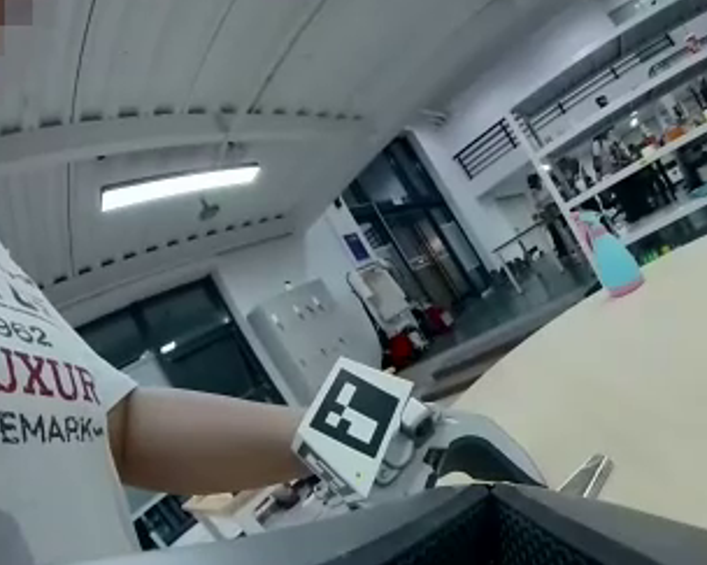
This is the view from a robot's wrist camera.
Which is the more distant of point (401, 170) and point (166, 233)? Looks like point (401, 170).
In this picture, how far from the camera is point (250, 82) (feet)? Roughly 8.2 ft from the viewpoint.
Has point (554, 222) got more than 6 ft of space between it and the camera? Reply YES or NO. YES
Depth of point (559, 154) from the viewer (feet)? Looks like 7.4 ft.
